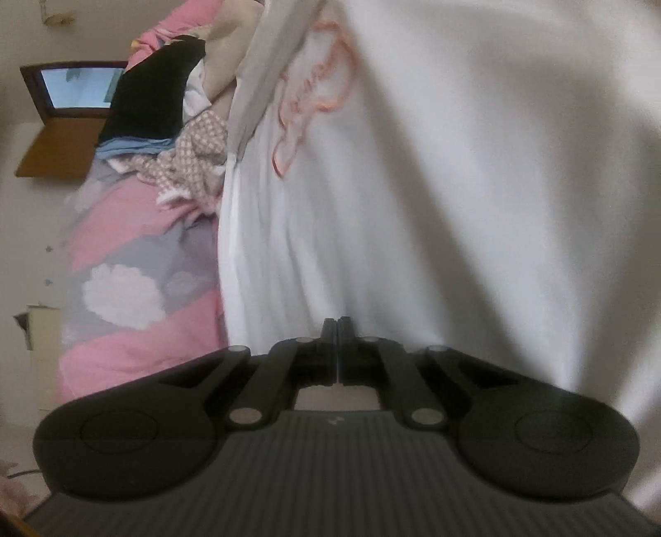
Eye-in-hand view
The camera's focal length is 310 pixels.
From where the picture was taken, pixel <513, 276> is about 9.1cm away.
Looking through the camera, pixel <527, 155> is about 8.3cm away.
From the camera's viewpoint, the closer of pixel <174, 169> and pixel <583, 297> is pixel <583, 297>.
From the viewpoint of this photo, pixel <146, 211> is 45.2cm away.
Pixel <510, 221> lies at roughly 9.1cm from the camera.
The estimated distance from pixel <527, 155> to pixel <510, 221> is 2.3cm.
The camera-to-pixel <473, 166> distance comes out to 10.2cm.
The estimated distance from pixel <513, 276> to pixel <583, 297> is 2.6cm.
